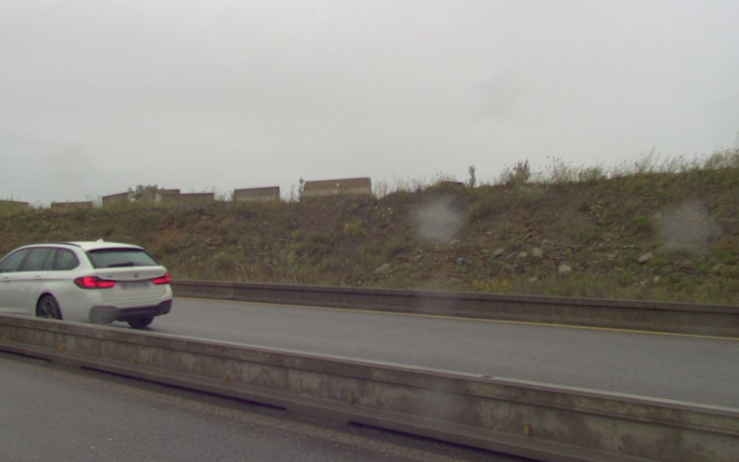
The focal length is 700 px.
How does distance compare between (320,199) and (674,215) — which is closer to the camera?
(674,215)

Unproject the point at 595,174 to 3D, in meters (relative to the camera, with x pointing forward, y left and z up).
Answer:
(23.35, -7.22, 1.76)

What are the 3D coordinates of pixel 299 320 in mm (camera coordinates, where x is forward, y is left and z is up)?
(13220, 1338, -1648)

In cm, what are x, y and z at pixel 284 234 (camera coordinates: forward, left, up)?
(2854, 354, -15)

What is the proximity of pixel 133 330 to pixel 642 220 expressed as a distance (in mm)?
15901

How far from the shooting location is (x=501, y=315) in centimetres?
1310

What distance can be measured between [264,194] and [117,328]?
25315mm

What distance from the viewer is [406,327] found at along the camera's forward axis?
1214 cm

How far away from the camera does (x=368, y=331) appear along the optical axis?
11.5m

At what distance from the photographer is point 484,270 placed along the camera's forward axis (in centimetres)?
2140

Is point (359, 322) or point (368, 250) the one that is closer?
point (359, 322)

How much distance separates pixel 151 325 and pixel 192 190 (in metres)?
26.1

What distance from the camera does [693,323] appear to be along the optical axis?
11319 mm

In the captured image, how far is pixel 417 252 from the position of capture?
77.2 ft

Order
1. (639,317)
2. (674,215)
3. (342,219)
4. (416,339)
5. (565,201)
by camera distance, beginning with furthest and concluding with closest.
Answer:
(342,219)
(565,201)
(674,215)
(639,317)
(416,339)

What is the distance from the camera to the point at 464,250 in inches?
891

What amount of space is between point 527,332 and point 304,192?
21602 millimetres

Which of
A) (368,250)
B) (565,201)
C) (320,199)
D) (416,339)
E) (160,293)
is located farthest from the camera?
(320,199)

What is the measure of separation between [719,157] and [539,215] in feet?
17.3

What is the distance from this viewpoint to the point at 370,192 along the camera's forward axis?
30.4 metres

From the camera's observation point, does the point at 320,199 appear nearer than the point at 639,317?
No

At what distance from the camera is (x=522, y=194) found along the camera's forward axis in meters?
23.6

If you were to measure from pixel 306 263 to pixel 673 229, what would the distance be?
1223cm
